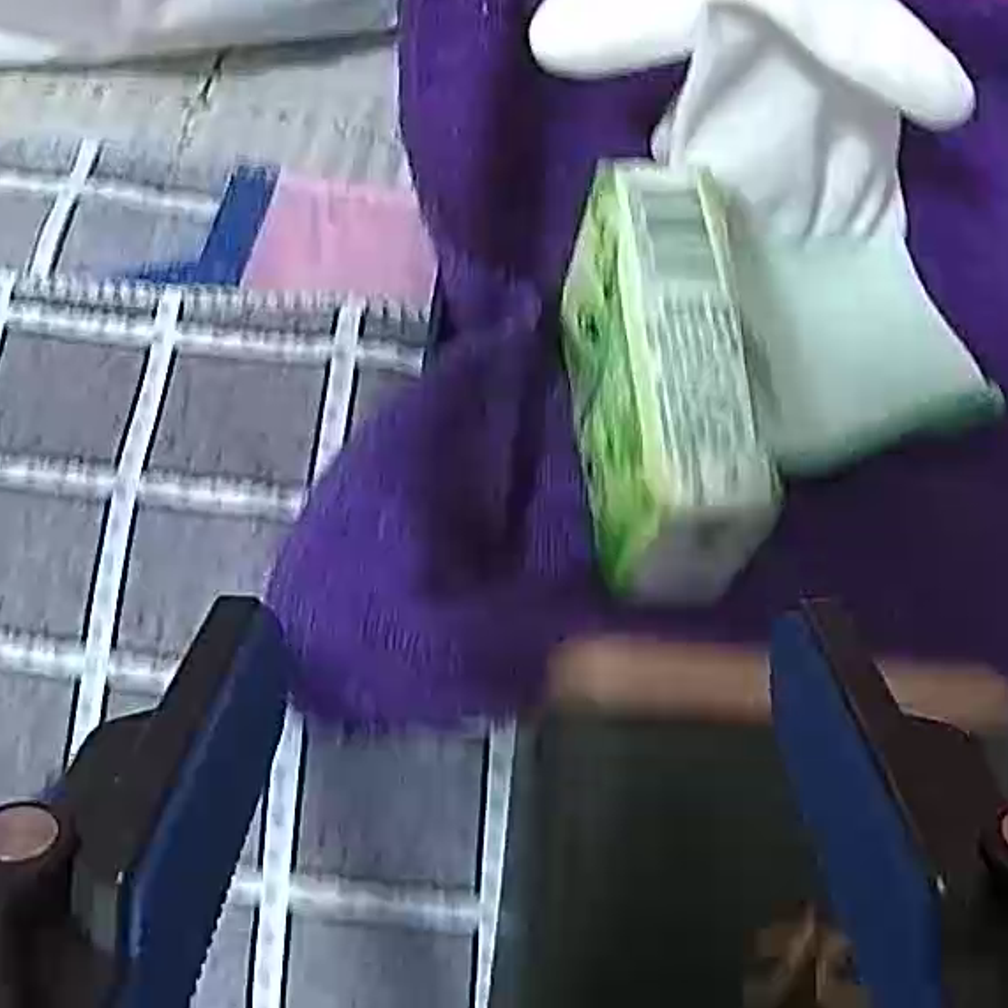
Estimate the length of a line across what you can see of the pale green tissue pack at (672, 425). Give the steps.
Real size ~ 8.5 cm
Edge pixels: (629, 161), (702, 602)
Size in the image = sqrt((702 - 629)**2 + (602 - 161)**2) = 447 px
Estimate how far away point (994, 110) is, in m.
0.311
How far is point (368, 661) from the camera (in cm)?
18.0
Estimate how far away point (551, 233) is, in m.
0.262
